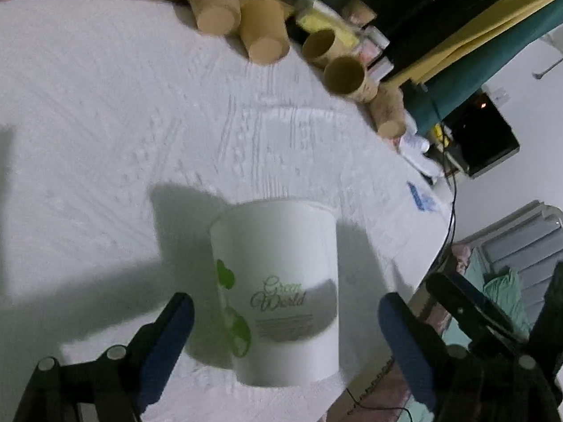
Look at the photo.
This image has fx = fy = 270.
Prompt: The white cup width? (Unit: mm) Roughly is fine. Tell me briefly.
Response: Close to 56 millimeters.

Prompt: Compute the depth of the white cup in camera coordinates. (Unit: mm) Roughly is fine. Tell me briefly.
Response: 111 millimeters or so.

